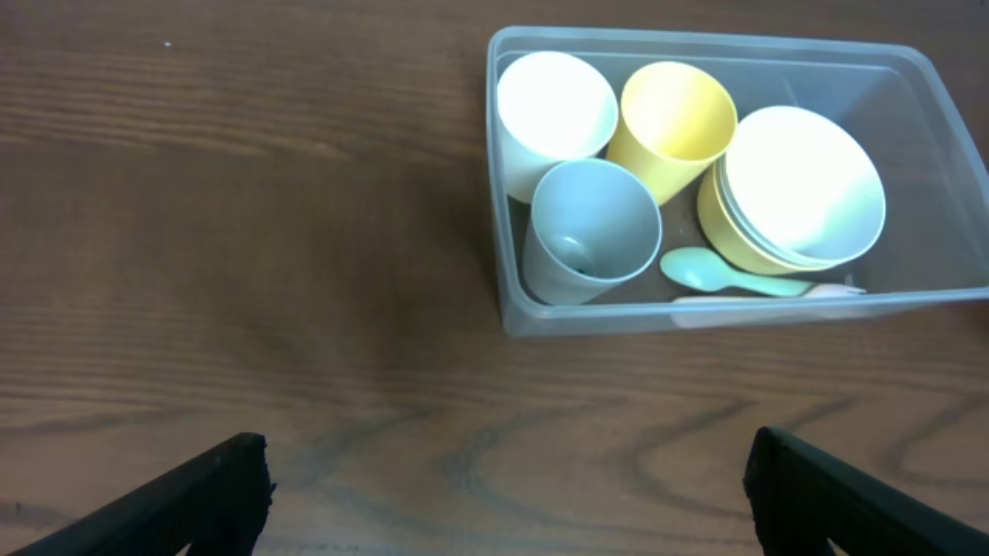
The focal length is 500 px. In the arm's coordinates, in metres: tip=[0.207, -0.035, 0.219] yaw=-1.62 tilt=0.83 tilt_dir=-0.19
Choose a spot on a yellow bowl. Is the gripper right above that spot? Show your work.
Yellow bowl: pixel (733, 244)
Where the gripper would land: (438, 463)
Error right in the image ≈ 0.195 m
Error up in the image ≈ 0.145 m
Image right, in the arm's axes = (cos(yaw), sin(yaw)) = (cos(-1.62), sin(-1.62)) = (-0.049, -0.999)
Image up, in the arm's axes = (-sin(yaw), cos(yaw)) = (0.999, -0.049)
Move = error right × image right + error up × image up = 0.195 × (-0.049, -0.999) + 0.145 × (0.999, -0.049) = (0.135, -0.202) m
Target = tip + move = (0.207, -0.035) + (0.135, -0.202) = (0.342, -0.237) m
Length of the move = √(0.135² + (-0.202)²) = 0.243 m
Lined up (within 0.02 m)? 0.243 ≥ 0.02, so no
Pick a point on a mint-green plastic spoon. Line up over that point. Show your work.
Mint-green plastic spoon: pixel (696, 267)
Where the gripper would land: (438, 463)
Error right in the image ≈ 0.178 m
Error up in the image ≈ 0.135 m
Image right, in the arm's axes = (cos(yaw), sin(yaw)) = (cos(-1.62), sin(-1.62)) = (-0.049, -0.999)
Image up, in the arm's axes = (-sin(yaw), cos(yaw)) = (0.999, -0.049)
Move = error right × image right + error up × image up = 0.178 × (-0.049, -0.999) + 0.135 × (0.999, -0.049) = (0.126, -0.184) m
Target = tip + move = (0.207, -0.035) + (0.126, -0.184) = (0.333, -0.219) m
Length of the move = √(0.126² + (-0.184)²) = 0.223 m
Lined up to begin with (within 0.02 m)? 0.223 ≥ 0.02, so no
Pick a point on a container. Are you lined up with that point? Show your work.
Container: pixel (870, 85)
Where the gripper would land: (438, 463)
Error right in the image ≈ 0.297 m
Error up in the image ≈ 0.261 m
Image right, in the arm's axes = (cos(yaw), sin(yaw)) = (cos(-1.62), sin(-1.62)) = (-0.049, -0.999)
Image up, in the arm's axes = (-sin(yaw), cos(yaw)) = (0.999, -0.049)
Move = error right × image right + error up × image up = 0.297 × (-0.049, -0.999) + 0.261 × (0.999, -0.049) = (0.246, -0.309) m
Target = tip + move = (0.207, -0.035) + (0.246, -0.309) = (0.453, -0.344) m
Length of the move = √(0.246² + (-0.309)²) = 0.395 m
Lined up (within 0.02 m)? 0.395 ≥ 0.02, so no
